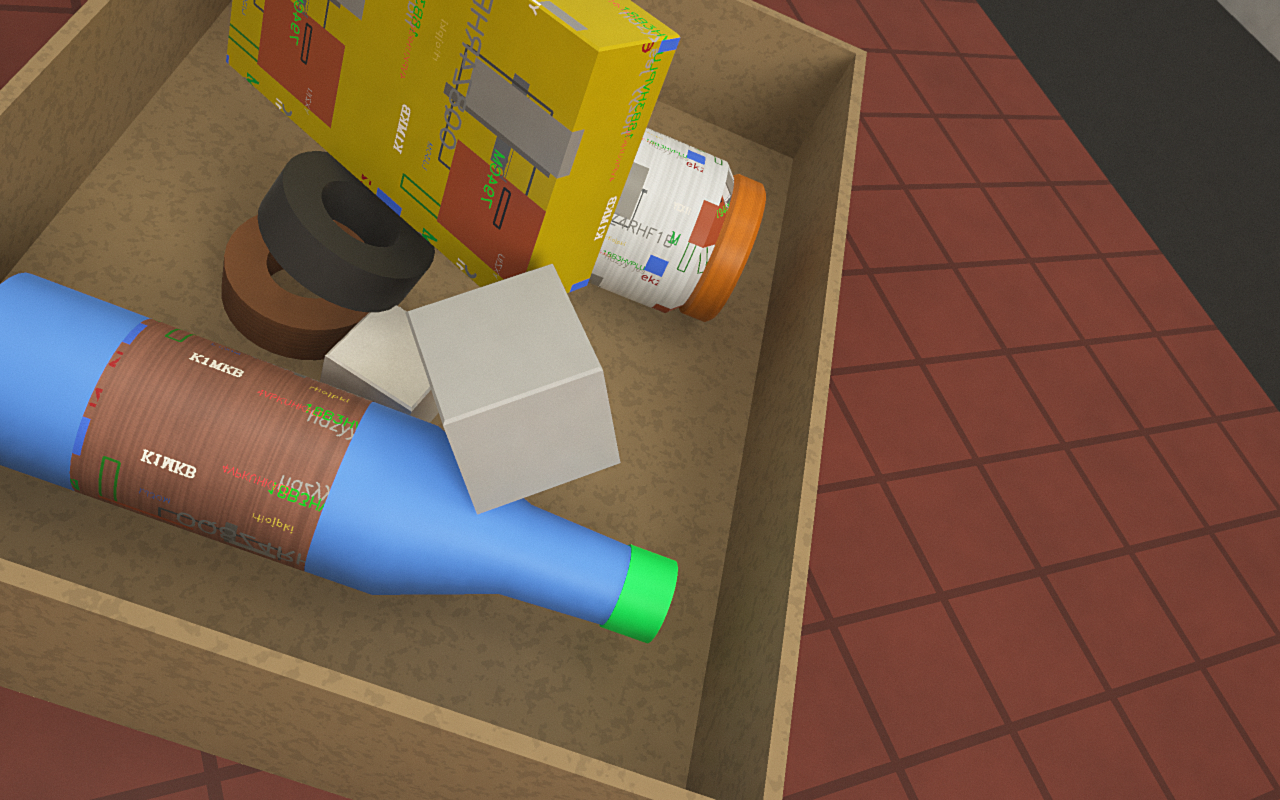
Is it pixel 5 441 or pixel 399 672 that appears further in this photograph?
pixel 399 672

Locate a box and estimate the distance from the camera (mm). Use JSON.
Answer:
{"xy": [470, 113], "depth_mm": 367}

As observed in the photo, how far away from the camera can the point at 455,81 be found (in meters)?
0.37

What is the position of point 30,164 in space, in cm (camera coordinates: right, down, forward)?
(-21.5, -8.3, 40.1)

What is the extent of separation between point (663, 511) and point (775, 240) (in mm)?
184

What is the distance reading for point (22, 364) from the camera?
1.104 feet

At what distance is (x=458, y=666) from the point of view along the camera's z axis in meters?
0.39

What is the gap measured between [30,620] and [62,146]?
20.2cm

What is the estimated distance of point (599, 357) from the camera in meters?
0.49

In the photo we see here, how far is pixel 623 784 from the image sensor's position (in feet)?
1.01

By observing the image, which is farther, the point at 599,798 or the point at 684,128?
the point at 684,128

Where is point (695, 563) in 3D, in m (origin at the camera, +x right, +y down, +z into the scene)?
(0.022, 0.064, 0.446)

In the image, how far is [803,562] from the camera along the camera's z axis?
0.37 m

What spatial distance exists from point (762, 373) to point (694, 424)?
0.04 m

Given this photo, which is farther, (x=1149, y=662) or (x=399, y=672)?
(x=1149, y=662)

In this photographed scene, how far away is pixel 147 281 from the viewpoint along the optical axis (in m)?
0.43

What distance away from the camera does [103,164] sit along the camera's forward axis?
0.46 m

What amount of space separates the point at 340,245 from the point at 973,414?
0.32m
